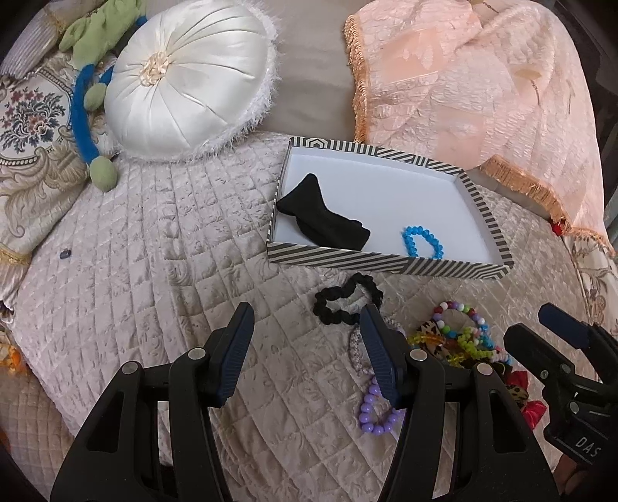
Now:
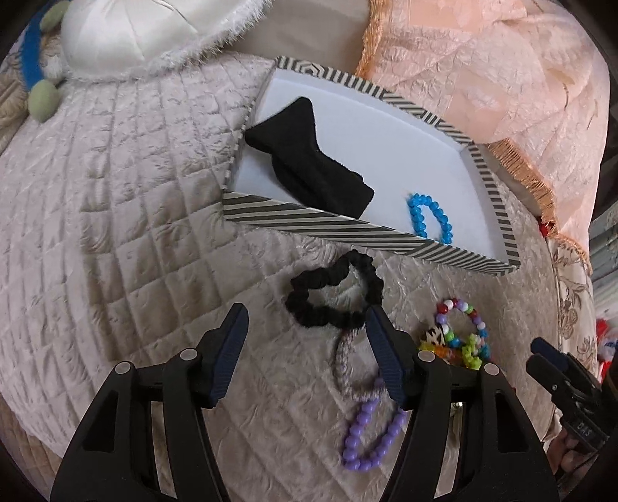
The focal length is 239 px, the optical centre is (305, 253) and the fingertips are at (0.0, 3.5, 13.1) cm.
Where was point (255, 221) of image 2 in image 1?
[290, 261]
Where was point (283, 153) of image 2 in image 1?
[302, 215]
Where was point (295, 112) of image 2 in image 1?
[306, 187]
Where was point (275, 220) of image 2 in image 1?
[302, 258]
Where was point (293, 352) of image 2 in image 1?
[319, 341]
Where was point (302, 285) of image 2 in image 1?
[322, 296]
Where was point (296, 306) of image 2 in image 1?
[320, 311]
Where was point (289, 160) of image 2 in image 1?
[307, 219]
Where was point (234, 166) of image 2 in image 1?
[272, 227]
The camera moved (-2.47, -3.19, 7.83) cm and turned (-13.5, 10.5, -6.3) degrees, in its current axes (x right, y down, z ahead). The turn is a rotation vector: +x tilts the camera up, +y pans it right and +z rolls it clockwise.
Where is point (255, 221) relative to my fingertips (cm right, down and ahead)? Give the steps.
In image 1: (290, 261)
Lens distortion: small
Without the rotation = (290, 261) rotated by (13.5, -10.5, 6.3) degrees = (246, 199)
Disparity in y = 199 − 221 = -22 px
Pixels from centre = 199 − 253 = -54 px
Depth = (focal length × move down − pixels from centre × move ahead) / disparity = (239 × (-3.19) − (-54) × 7.83) / (-22) = (-762.41 − (-422.82)) / (-22) = -339.59 / (-22) = 15.4 cm
Right of the camera = (x − centre x) × depth / focal length = (255 − 305) × 15.4 / 239 = -3.2 cm
Down from the camera = (y − centre y) × depth / focal length = (221 − 253) × 15.4 / 239 = -2.1 cm
From the fingertips = (right, down, depth) − fingertips = (-3.2, -2.1, 15.4) − (0.0, 3.5, 13.1) = (-3.2, -5.6, 2.3) cm
Between the fingers? no
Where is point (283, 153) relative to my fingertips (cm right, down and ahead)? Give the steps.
In image 1: (302, 215)
Lens distortion: small
Without the rotation = (302, 215) rotated by (13.5, -10.5, 6.3) degrees = (264, 150)
Disparity in x = 264 − 283 = -19 px
Pixels from centre = 264 − 305 = -41 px
Depth = (focal length × move right − pixels from centre × move ahead) / disparity = (239 × (-2.47) − (-41) × 7.83) / (-19) = (-590.33 − (-321.03)) / (-19) = -269.3 / (-19) = 14.2 cm
Right of the camera ≈ -1.4 cm
Down from the camera ≈ -6.4 cm
From the fingertips = (right, down, depth) − fingertips = (-1.4, -6.4, 14.2) − (0.0, 3.5, 13.1) = (-1.4, -9.9, 1.1) cm
Between the fingers? no
